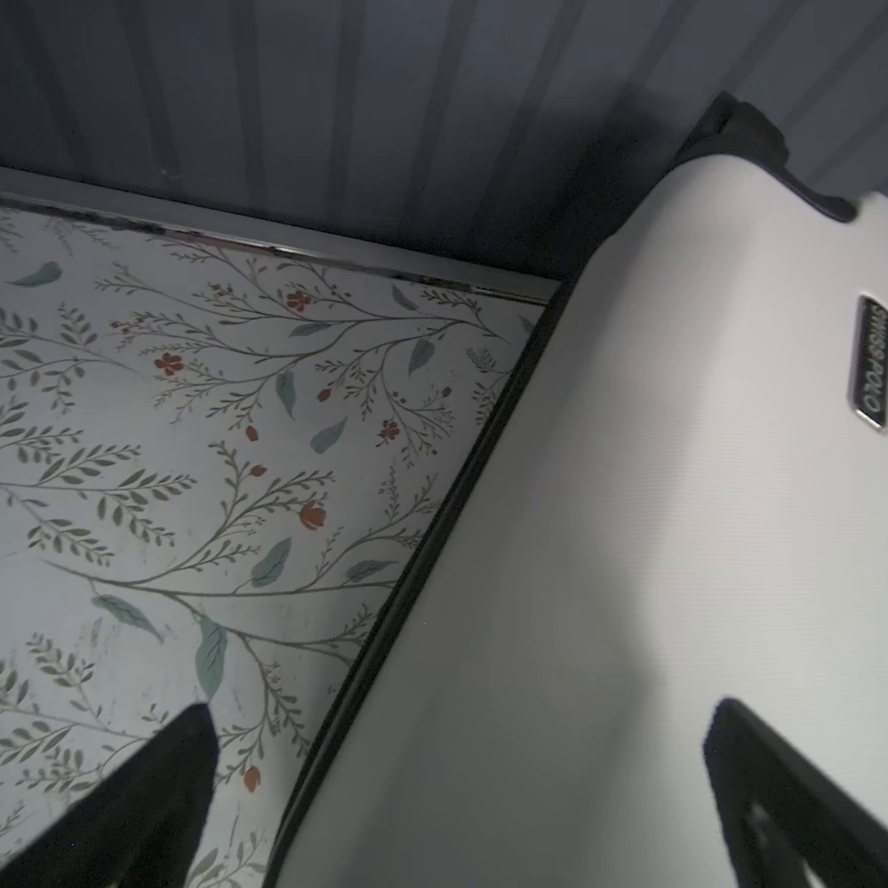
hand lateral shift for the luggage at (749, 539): Right: 79 mm.
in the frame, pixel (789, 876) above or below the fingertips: Below.
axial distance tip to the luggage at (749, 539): 47 mm.
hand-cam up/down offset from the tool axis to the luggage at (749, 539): Up: 6 mm.
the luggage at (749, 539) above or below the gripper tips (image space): Above.
